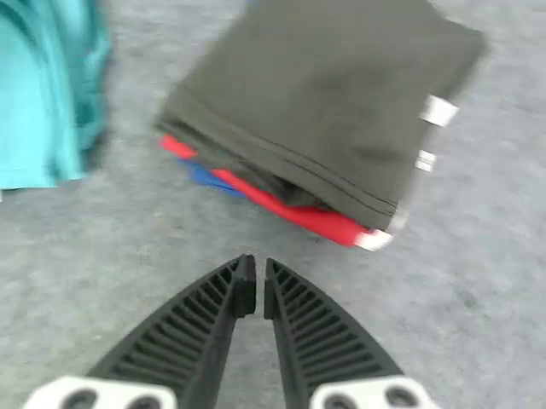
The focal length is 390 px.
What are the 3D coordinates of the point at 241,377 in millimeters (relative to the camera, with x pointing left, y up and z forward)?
(19, -120, 264)

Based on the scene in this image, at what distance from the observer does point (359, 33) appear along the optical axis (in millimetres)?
235

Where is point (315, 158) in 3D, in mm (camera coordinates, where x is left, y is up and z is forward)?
(-27, 25, 226)

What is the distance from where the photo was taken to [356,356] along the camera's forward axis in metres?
0.086

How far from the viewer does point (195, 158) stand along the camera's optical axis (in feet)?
0.837

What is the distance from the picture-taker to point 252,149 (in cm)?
23.0

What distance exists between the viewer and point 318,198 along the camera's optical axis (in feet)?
0.765

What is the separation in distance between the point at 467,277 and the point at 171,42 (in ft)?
0.951

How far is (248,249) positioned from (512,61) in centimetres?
28.2

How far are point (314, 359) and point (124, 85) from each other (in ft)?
0.837

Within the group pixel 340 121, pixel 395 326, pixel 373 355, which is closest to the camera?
pixel 373 355

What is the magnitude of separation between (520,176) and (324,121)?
7.94 inches

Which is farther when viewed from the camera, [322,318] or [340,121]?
[340,121]

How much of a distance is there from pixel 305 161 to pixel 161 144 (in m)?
0.113

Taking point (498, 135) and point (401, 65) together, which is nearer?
point (401, 65)

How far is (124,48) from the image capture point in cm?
28.5

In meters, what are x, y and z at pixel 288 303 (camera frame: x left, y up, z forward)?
(-0.005, -0.029, 0.110)

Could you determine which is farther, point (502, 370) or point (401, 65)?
point (502, 370)

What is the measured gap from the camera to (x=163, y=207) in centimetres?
27.2

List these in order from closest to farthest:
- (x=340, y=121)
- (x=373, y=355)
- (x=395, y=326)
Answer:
1. (x=373, y=355)
2. (x=340, y=121)
3. (x=395, y=326)

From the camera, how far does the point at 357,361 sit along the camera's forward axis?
86mm

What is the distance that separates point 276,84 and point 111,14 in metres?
0.150

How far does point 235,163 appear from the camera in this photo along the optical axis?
0.785 ft
